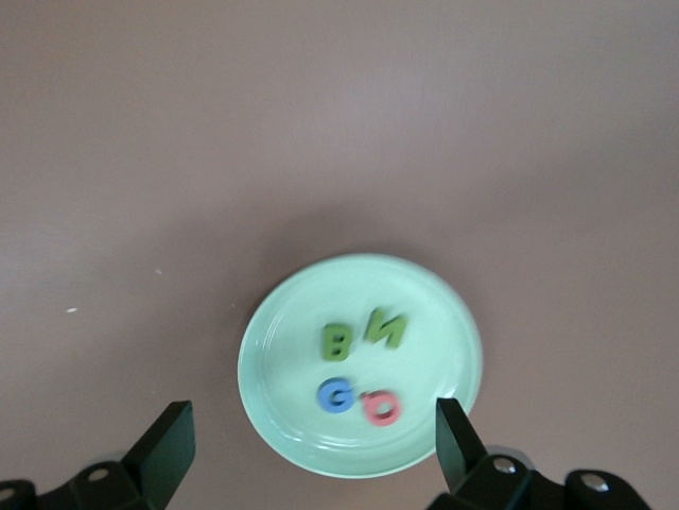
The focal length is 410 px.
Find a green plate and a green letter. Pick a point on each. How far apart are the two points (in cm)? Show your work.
Green plate: at (435, 361), depth ~ 35.6 cm
Green letter: at (393, 329), depth ~ 34.7 cm
Offset across the image ~ 4.8 cm
Depth offset = 35.6 - 34.7 = 0.9 cm
Distance = sqrt(offset across the image**2 + depth offset**2) = sqrt(4.8**2 + 0.9**2) = 4.9 cm
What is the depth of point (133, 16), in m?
0.296
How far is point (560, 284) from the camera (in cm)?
35.0
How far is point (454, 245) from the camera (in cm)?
34.0
